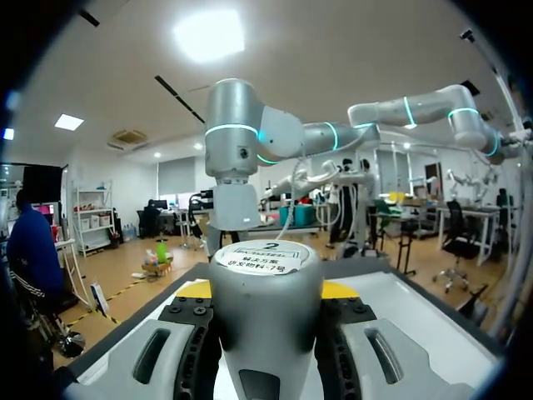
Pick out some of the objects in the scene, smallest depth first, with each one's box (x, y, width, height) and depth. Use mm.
- teal box: [294, 204, 22, 23]; 1425 mm
- teal box: [279, 207, 15, 19]; 1498 mm
- green bottle: [156, 241, 11, 23]; 2129 mm
- black office chair: [137, 210, 10, 28]; 4231 mm
- computer monitor: [154, 200, 14, 9]; 4623 mm

